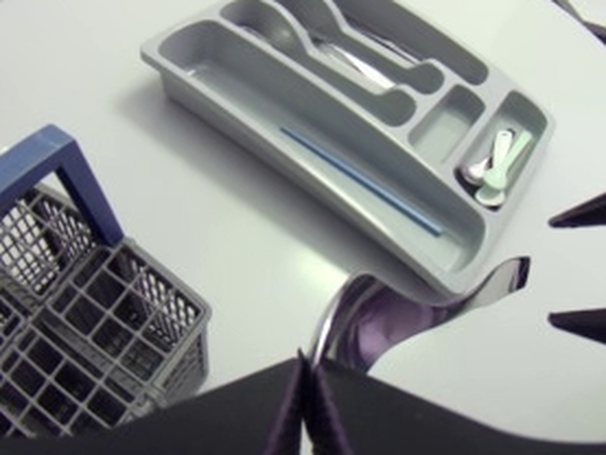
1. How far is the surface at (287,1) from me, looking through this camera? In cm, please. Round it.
54
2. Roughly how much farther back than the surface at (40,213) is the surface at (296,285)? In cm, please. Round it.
13
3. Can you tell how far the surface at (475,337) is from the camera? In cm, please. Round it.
39
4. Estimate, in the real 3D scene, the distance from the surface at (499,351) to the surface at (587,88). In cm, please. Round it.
46
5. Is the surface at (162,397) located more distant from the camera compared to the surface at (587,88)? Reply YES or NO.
NO
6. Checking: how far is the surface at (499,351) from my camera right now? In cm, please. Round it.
38
